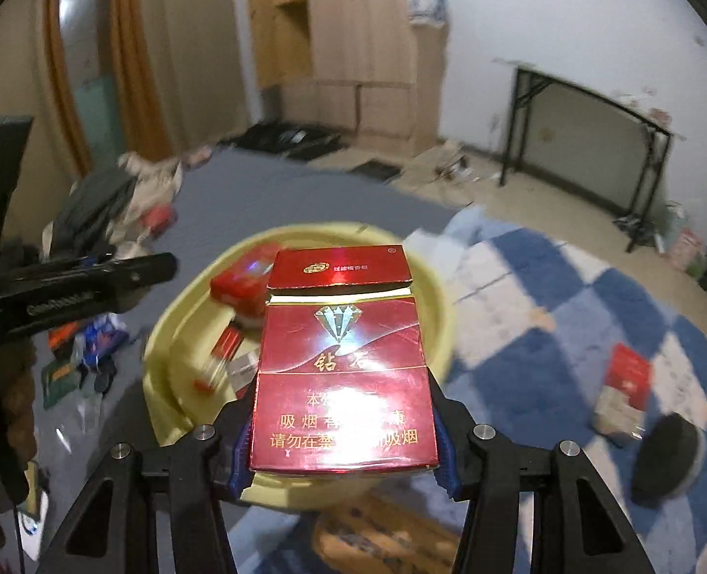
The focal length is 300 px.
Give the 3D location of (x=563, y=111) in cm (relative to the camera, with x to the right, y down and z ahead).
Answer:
(125.8, -104.8, 125.2)

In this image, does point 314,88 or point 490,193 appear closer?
point 490,193

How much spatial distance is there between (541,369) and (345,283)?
244mm

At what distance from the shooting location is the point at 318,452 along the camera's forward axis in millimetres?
77

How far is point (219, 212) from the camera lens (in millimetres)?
471

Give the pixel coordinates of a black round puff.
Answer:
[669,457]

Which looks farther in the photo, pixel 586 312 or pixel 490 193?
pixel 490 193

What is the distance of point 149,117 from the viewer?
1.331 m

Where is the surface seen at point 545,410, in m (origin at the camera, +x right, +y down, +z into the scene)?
(0.180, 0.113, 0.224)

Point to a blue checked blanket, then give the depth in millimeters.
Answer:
(561, 329), 271 millimeters

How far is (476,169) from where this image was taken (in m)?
1.633

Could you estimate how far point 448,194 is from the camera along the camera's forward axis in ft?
4.614

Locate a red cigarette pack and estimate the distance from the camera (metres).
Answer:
(345,369), 0.094 metres

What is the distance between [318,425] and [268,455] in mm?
18

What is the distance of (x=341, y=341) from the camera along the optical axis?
100 millimetres

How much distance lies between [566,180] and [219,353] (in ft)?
6.831

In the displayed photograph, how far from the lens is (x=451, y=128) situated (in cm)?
182.8

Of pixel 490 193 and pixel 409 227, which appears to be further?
pixel 490 193

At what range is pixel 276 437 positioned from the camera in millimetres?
79

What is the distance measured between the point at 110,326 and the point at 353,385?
14.05 inches
